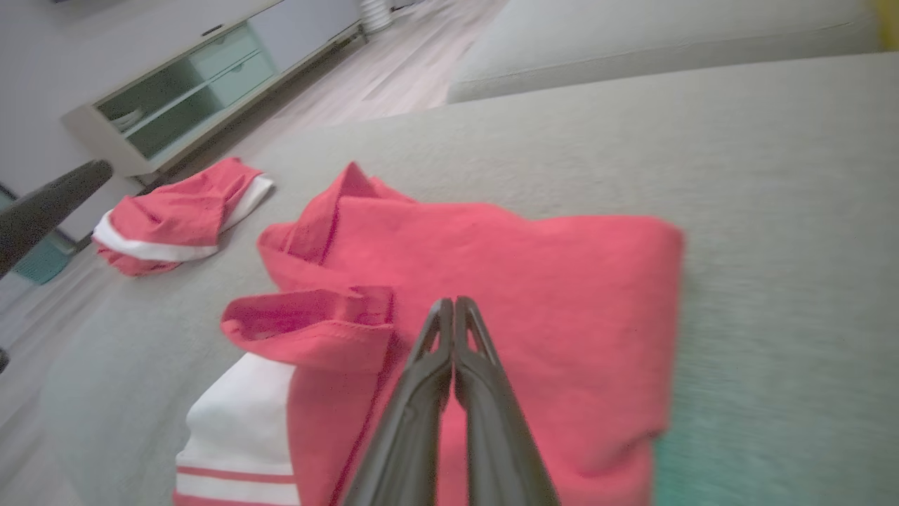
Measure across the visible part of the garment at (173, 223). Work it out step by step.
Actual size ≈ 19.0 cm
Opposite edges: (98, 252), (270, 187)
Size in pixels = √((270 - 98)² + (252 - 187)²) = 184 px
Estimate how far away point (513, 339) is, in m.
0.123
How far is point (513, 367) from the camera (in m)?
0.121
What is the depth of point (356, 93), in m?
1.882
